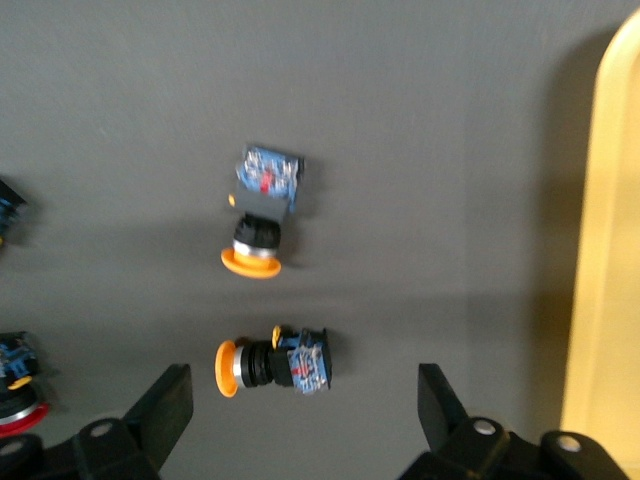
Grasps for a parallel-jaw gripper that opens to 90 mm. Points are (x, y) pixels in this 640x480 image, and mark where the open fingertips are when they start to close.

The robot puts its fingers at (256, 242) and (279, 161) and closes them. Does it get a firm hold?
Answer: No

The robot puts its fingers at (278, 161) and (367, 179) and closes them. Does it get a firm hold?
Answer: No

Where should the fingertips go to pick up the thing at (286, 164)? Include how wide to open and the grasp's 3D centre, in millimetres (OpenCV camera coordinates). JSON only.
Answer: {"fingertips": [[221, 196], [310, 220]], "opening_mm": 60, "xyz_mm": [-37, -22, 252]}

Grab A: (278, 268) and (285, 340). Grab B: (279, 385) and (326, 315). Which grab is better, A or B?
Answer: B

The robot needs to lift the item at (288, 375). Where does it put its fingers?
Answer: [[248, 317], [272, 391]]

